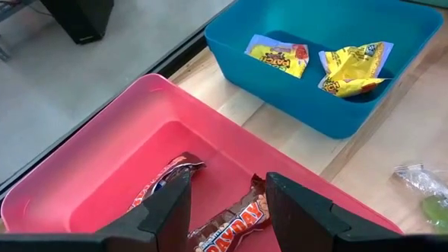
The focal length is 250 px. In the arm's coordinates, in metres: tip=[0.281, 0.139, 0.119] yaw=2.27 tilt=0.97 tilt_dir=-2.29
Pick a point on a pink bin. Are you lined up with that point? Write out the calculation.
Pink bin: at (77, 192)
Where the gripper would land if lowered straight down: (248, 236)
Offset right in the image ≈ -0.182 m
Offset up in the image ≈ 0.057 m
Image right, in the arm's axes = (cos(yaw), sin(yaw)) = (cos(2.27), sin(2.27)) = (-0.644, 0.765)
Image up, in the arm's axes = (-sin(yaw), cos(yaw)) = (-0.765, -0.644)
Move = offset right × image right + offset up × image up = -0.182 × (-0.644, 0.765) + 0.057 × (-0.765, -0.644) = (0.074, -0.176) m
Target = tip + move = (0.281, 0.139) + (0.074, -0.176) = (0.355, -0.037) m
Length of the move = √(0.074² + (-0.176)²) = 0.191 m
Lined up (within 0.02 m)? 0.191 ≥ 0.02, so no
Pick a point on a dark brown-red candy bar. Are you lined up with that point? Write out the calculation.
Dark brown-red candy bar: at (214, 240)
Where the gripper would land if lowered straight down: (248, 236)
Offset right in the image ≈ -0.025 m
Offset up in the image ≈ -0.005 m
Image right, in the arm's axes = (cos(yaw), sin(yaw)) = (cos(2.27), sin(2.27)) = (-0.644, 0.765)
Image up, in the arm's axes = (-sin(yaw), cos(yaw)) = (-0.765, -0.644)
Move = offset right × image right + offset up × image up = -0.025 × (-0.644, 0.765) + (-0.005) × (-0.765, -0.644) = (0.020, -0.016) m
Target = tip + move = (0.281, 0.139) + (0.020, -0.016) = (0.301, 0.123) m
Length of the move = √(0.020² + (-0.016)²) = 0.026 m
Lined up (within 0.02 m)? 0.026 ≥ 0.02, so no
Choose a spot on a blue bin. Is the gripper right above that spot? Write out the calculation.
Blue bin: at (330, 25)
Where the gripper would land if lowered straight down: (248, 236)
Offset right in the image ≈ 0.115 m
Offset up in the image ≈ 0.219 m
Image right, in the arm's axes = (cos(yaw), sin(yaw)) = (cos(2.27), sin(2.27)) = (-0.644, 0.765)
Image up, in the arm's axes = (-sin(yaw), cos(yaw)) = (-0.765, -0.644)
Move = offset right × image right + offset up × image up = 0.115 × (-0.644, 0.765) + 0.219 × (-0.765, -0.644) = (-0.242, -0.053) m
Target = tip + move = (0.281, 0.139) + (-0.242, -0.053) = (0.039, 0.086) m
Length of the move = √((-0.242)² + (-0.053)²) = 0.248 m
Lined up (within 0.02 m)? 0.248 ≥ 0.02, so no
